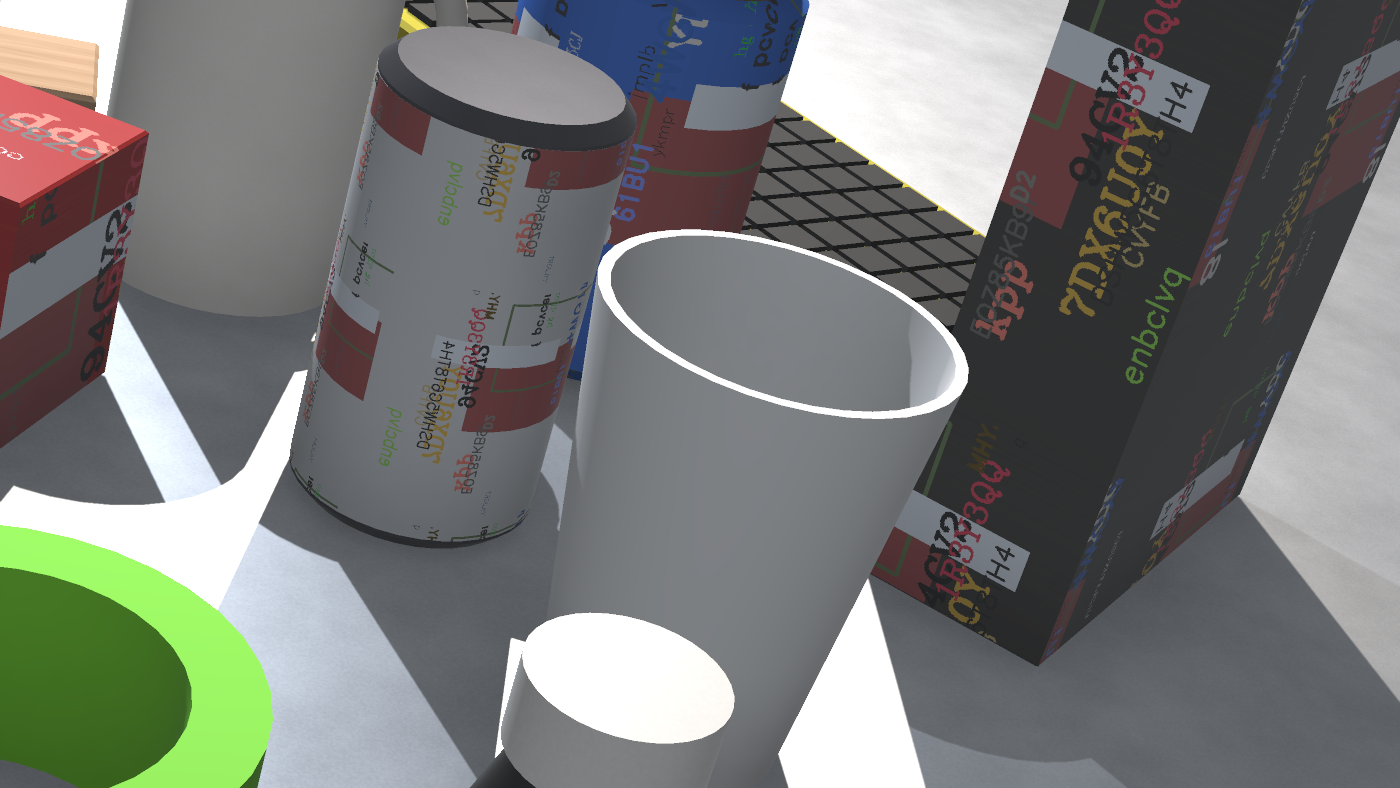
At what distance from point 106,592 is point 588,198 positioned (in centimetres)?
16.5

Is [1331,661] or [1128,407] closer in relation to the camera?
[1128,407]

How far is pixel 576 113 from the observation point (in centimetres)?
61.4

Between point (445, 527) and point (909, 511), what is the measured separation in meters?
0.13

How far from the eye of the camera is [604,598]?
56.8 centimetres

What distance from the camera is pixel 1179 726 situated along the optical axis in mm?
679

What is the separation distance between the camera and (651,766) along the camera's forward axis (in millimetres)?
335

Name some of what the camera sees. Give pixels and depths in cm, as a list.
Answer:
- can (458, 284): 61.6 cm

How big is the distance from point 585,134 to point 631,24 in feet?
0.35

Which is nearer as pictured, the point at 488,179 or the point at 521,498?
the point at 488,179

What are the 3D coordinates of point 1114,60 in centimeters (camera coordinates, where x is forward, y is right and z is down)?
(62.8, 10.3, -8.3)

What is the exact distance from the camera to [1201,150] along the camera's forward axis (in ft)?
2.04

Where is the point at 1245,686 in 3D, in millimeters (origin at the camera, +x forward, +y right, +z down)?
(708, 153, 82)

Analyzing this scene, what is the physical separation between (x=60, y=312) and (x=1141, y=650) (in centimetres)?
30.9

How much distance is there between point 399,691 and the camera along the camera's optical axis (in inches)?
23.49

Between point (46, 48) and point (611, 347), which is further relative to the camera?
point (46, 48)

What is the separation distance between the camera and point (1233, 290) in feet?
2.22

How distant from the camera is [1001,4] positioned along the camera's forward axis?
1241mm
